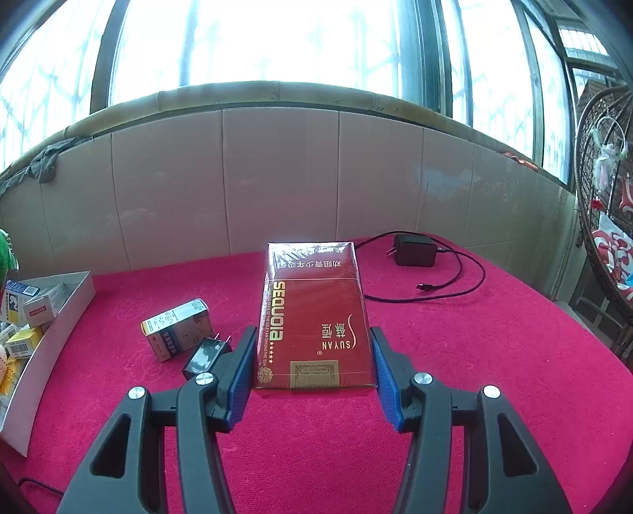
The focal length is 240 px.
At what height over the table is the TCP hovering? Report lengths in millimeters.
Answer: Approximately 78 millimeters
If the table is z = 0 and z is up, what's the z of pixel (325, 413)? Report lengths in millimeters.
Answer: Approximately 0 millimeters
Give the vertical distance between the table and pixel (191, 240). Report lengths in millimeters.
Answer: Approximately 36 millimeters
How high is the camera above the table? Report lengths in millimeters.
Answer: Approximately 171 millimeters
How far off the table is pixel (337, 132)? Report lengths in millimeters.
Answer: Approximately 205 millimeters
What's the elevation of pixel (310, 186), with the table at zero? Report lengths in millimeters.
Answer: Approximately 107 millimeters
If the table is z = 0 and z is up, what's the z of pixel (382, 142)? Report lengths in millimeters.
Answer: Approximately 194 millimeters
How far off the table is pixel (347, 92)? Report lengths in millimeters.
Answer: Approximately 297 millimeters
